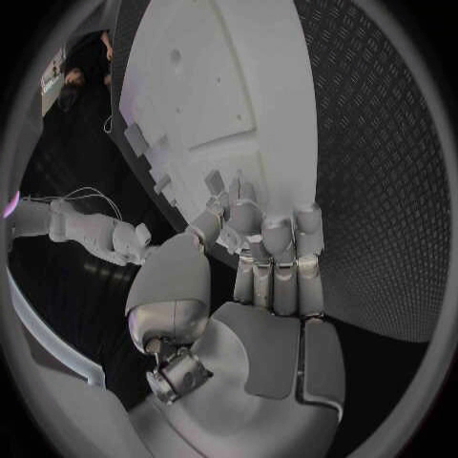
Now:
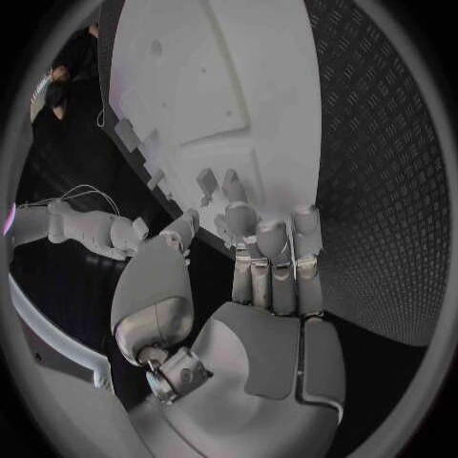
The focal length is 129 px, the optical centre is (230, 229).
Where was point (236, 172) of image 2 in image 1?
[242, 172]
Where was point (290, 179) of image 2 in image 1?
[292, 177]
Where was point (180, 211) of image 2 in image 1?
[182, 218]
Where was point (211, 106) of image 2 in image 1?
[222, 111]
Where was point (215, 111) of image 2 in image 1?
[225, 115]
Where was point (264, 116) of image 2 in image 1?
[269, 120]
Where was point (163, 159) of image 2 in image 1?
[170, 164]
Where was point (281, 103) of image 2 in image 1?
[283, 108]
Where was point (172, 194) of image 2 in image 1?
[176, 200]
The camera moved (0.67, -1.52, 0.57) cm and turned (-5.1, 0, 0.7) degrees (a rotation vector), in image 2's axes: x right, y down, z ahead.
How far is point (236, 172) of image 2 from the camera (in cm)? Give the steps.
In image 1: (242, 172)
Lens distortion: too large to triangulate
Estimated depth ≈ 11.9 cm
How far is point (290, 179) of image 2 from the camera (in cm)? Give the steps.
In image 1: (292, 177)
Lens distortion: too large to triangulate
Estimated depth ≈ 9.8 cm
